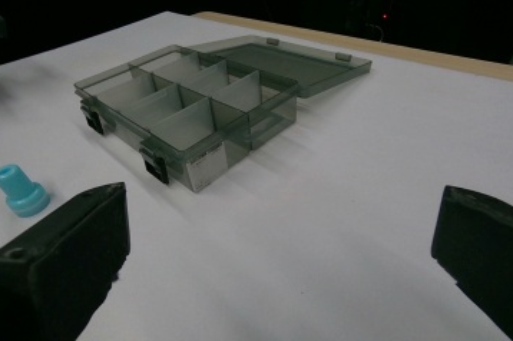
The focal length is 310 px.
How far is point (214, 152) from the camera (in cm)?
23.3
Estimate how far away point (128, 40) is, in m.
0.564
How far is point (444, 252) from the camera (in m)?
0.081
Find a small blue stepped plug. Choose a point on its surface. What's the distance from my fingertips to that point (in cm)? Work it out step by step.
Where the fingertips would meet: pixel (273, 187), depth ~ 11.2 cm
Small blue stepped plug: pixel (19, 189), depth ~ 23.0 cm
Forward = object depth - fingertip depth = 23.0 - 11.2 = 11.8 cm
Right of the fingertips ~ -18.0 cm
Down from the fingertips ~ 0.9 cm
Distance = sqrt(forward**2 + right**2 + down**2) = sqrt(11.8**2 + (-18.0)**2 + 0.9**2) = 21.5 cm
